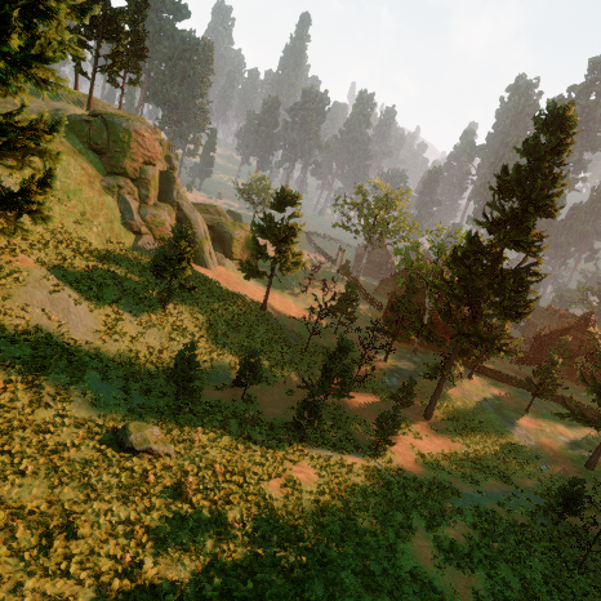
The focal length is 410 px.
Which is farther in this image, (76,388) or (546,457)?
(546,457)

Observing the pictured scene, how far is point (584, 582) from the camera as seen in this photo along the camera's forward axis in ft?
64.4

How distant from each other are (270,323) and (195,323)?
8.49m

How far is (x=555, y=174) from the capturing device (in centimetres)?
2778

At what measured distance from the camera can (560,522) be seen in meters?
24.2

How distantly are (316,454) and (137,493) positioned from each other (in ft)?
34.1

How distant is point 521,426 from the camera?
36355 millimetres

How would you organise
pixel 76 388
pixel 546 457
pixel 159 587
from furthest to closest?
pixel 546 457
pixel 76 388
pixel 159 587

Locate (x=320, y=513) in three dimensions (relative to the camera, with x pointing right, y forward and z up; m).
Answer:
(0.89, 17.67, -9.48)

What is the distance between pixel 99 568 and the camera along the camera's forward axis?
10957mm

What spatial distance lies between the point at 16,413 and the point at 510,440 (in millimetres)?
34927

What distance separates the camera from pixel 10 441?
554 inches

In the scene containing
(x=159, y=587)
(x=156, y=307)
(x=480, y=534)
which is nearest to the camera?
(x=159, y=587)

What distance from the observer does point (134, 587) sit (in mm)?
10743

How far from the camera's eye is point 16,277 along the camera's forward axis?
71.5ft

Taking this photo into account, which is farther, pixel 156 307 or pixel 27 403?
pixel 156 307

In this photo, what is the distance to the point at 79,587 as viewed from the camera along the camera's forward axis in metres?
10.2

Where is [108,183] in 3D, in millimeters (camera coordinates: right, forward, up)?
(-16880, 37569, 10157)

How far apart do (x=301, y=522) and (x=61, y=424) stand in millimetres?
10336

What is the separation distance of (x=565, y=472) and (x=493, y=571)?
17.1m

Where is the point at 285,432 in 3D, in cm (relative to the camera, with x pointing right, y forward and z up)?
(-88, 2414, -793)

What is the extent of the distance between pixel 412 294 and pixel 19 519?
33.0 m

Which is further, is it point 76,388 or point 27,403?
point 76,388
